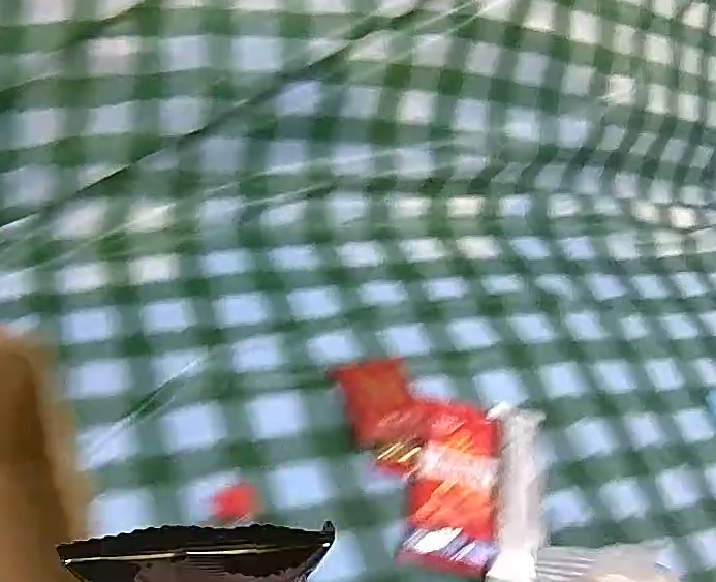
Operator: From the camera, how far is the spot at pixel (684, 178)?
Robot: Looks like 89.0 centimeters.
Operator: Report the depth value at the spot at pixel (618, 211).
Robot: Roughly 81.6 centimeters.
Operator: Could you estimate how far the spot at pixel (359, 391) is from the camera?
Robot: 54.0 centimeters, roughly.
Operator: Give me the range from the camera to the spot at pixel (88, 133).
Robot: Somewhere near 58.0 centimeters.
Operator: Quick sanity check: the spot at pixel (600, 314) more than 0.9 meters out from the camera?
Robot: Nope
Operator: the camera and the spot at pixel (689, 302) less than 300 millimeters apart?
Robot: Nope
